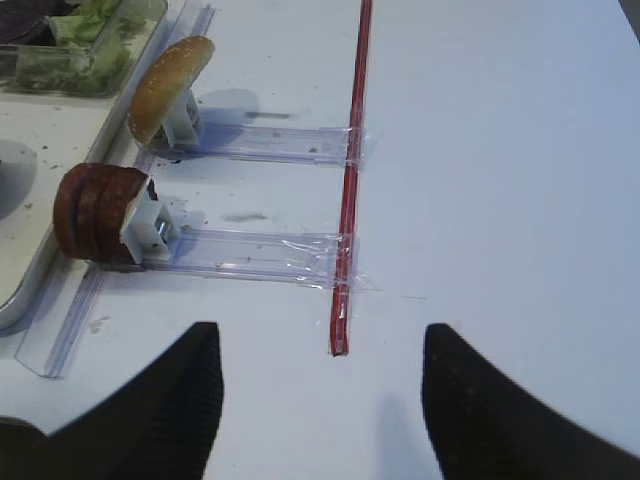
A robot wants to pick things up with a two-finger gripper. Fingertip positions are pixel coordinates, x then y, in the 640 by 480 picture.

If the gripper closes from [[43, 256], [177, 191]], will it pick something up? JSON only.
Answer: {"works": true}

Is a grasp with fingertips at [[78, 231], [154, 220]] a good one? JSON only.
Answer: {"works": false, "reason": "too_narrow"}

